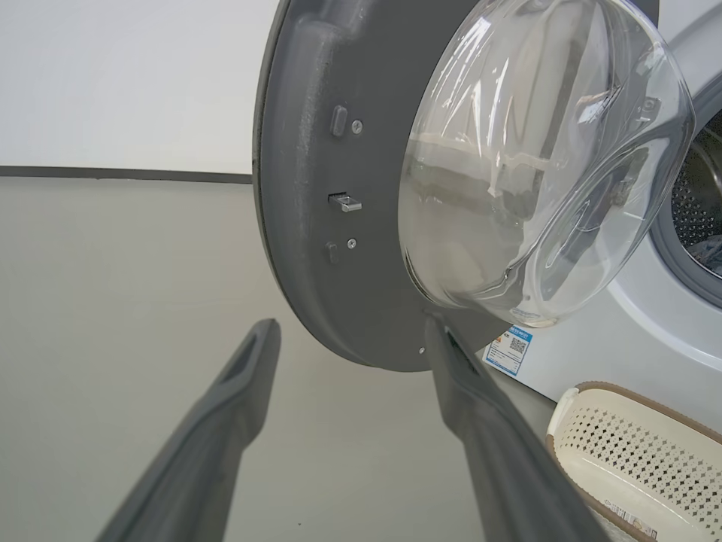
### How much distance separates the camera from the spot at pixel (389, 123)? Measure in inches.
8.4 inches

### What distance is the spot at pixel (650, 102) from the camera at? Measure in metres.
0.268 metres

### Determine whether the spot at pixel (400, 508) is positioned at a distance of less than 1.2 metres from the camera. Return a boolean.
True

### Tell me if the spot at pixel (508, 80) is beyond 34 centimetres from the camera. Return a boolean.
False

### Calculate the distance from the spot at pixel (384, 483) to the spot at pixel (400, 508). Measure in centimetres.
3.7 centimetres

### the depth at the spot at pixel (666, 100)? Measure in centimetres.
27.4 centimetres

